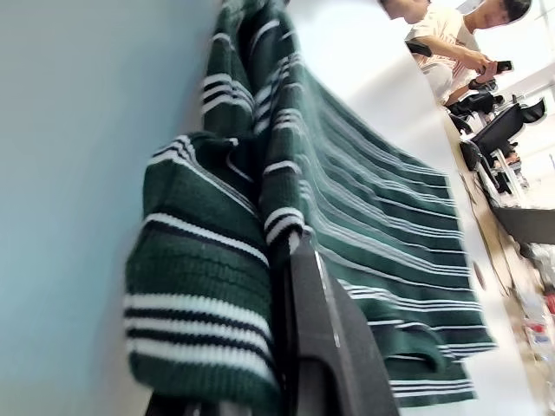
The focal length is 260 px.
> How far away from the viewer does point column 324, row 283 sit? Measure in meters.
Around 0.07 m.
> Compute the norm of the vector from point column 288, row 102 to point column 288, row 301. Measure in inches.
Around 4 in.
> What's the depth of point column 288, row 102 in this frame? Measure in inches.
Around 5 in.
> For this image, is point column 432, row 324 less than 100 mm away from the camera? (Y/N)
N.
